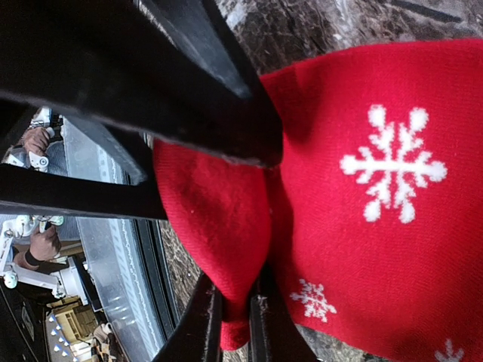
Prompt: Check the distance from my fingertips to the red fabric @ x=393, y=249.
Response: Around 49 millimetres

